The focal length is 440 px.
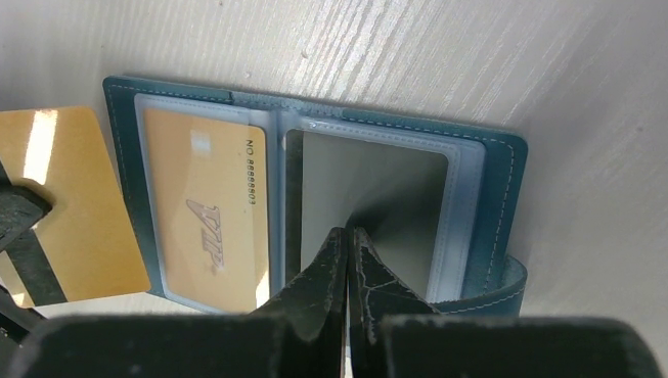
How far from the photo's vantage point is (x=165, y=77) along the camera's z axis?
0.564ft

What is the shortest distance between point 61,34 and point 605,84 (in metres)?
0.200

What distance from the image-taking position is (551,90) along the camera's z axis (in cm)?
12.2

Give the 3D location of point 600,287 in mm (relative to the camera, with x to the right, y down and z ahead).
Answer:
(86, 32, 138)

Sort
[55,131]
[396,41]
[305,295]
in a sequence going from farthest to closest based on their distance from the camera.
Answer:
[55,131] > [396,41] > [305,295]

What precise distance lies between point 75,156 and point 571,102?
165mm

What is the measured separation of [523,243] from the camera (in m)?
0.142

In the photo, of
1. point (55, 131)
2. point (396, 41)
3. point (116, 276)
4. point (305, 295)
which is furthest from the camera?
point (116, 276)

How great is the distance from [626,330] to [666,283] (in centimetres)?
12.6

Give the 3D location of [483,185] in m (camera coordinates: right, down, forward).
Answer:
(0.046, -0.001, 0.133)

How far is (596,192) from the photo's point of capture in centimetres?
12.8

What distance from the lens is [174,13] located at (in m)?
0.159

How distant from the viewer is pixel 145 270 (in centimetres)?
18.8

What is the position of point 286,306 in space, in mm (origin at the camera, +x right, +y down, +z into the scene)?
(-9, 22, 82)

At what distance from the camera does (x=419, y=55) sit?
0.434ft

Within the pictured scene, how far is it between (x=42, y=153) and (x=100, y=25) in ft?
0.180

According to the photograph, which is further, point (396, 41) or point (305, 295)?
point (396, 41)

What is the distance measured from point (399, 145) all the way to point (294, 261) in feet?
0.206

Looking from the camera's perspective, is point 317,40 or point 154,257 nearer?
point 317,40

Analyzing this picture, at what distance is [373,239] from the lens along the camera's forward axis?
0.153 m

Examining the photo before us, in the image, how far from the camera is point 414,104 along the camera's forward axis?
13.9 centimetres

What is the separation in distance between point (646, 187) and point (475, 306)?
0.060 meters

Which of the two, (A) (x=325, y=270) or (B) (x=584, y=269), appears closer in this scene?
(A) (x=325, y=270)
